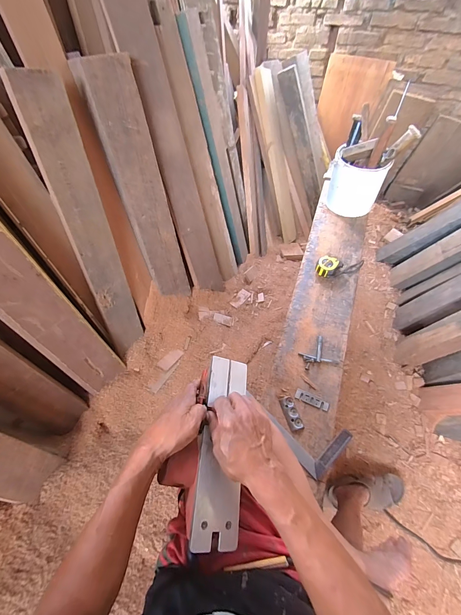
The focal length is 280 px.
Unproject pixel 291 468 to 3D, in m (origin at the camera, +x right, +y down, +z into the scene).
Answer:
(0.119, 0.315, 0.553)

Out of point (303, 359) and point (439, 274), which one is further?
point (439, 274)

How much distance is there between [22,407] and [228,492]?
24.85 inches

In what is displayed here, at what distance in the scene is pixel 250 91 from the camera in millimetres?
1313

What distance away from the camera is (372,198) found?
0.983 meters

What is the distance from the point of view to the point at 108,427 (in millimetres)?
859

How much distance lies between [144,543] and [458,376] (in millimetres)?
1209

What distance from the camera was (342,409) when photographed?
1.262 m

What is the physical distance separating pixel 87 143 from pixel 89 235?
233 millimetres

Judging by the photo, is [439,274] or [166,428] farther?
[439,274]

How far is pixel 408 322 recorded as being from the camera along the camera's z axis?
130.1 cm

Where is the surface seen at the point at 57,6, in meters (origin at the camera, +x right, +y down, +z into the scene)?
(-0.444, -0.772, 0.727)

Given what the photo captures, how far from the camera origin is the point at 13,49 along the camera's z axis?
0.616 meters

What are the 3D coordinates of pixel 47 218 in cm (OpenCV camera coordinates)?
(-46.1, -22.4, 71.3)

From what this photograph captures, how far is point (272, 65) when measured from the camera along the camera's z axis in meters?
1.372

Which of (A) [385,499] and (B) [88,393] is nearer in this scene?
(B) [88,393]

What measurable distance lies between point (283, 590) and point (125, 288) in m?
0.797

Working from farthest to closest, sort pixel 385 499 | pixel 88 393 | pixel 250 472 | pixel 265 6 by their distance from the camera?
pixel 265 6, pixel 385 499, pixel 88 393, pixel 250 472

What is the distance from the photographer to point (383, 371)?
1.303 meters

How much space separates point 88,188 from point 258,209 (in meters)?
0.974

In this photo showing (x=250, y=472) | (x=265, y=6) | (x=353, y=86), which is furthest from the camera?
(x=353, y=86)

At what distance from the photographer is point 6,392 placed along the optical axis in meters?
0.711

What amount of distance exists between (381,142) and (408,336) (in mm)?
866
